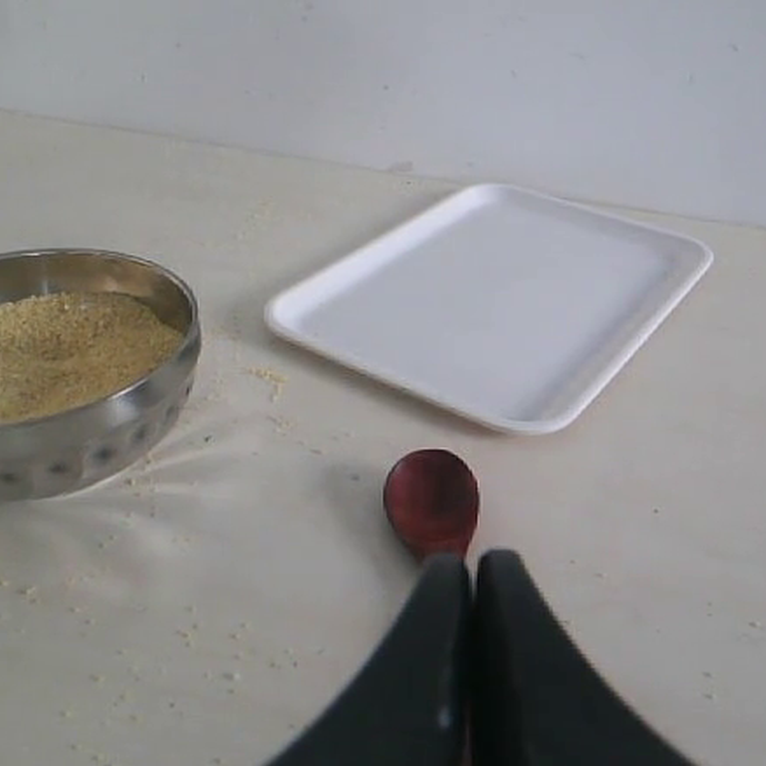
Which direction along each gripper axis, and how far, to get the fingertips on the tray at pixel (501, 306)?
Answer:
right 0.018 m, down 0.070 m, forward 0.414 m
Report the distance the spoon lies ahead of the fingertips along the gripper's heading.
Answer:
about 0.234 m
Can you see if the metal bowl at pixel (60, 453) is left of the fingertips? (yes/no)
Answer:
yes
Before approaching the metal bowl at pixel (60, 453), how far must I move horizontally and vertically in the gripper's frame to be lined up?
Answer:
left 0.156 m, down 0.068 m
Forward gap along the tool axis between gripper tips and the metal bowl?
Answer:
about 0.199 m
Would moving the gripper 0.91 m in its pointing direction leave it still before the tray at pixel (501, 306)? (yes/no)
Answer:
no
